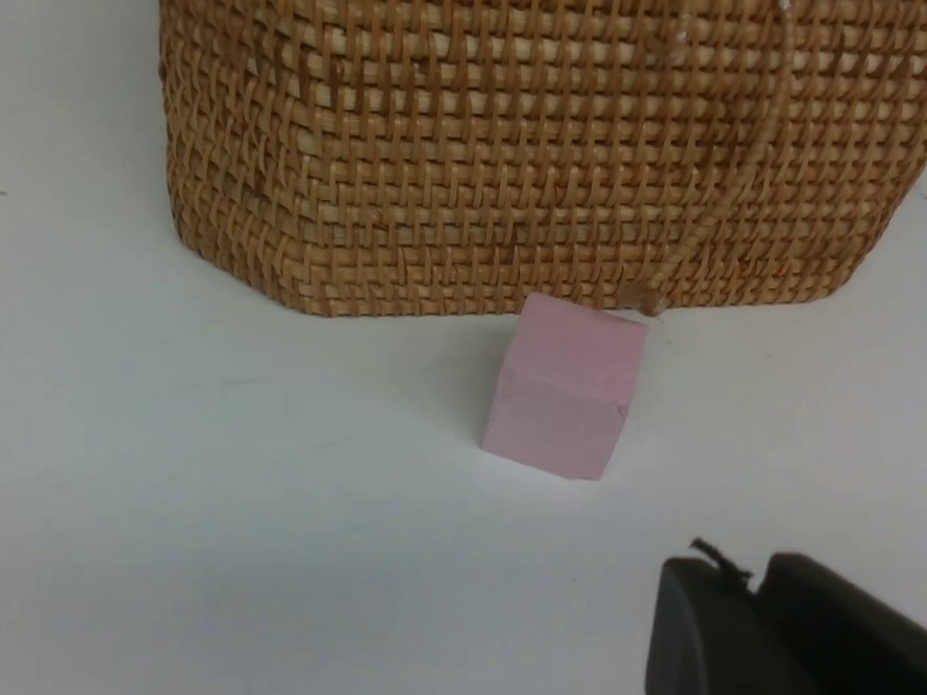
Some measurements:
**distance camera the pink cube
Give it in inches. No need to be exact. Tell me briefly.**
The pink cube sits about 10 inches away.

